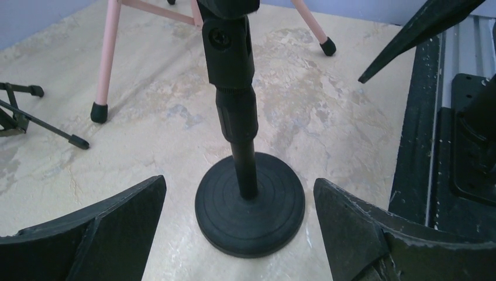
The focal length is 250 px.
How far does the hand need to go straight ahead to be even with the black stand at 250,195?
0.039 meters
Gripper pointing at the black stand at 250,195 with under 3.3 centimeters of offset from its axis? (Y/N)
N
